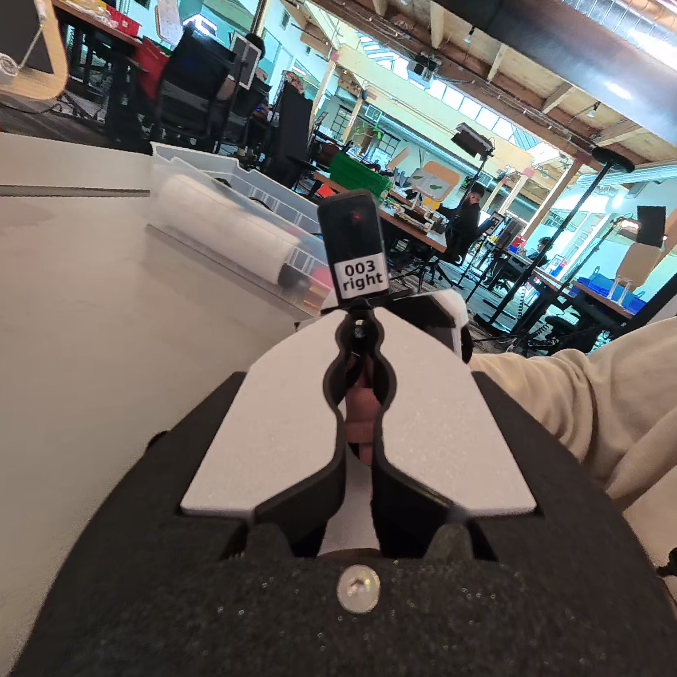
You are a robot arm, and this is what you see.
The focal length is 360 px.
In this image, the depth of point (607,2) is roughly 264.6cm.
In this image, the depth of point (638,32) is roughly 267.7cm.
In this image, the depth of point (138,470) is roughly 7.2cm.
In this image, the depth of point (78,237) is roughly 40.3cm.
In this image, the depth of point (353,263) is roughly 27.8cm.
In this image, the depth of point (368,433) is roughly 25.6cm.
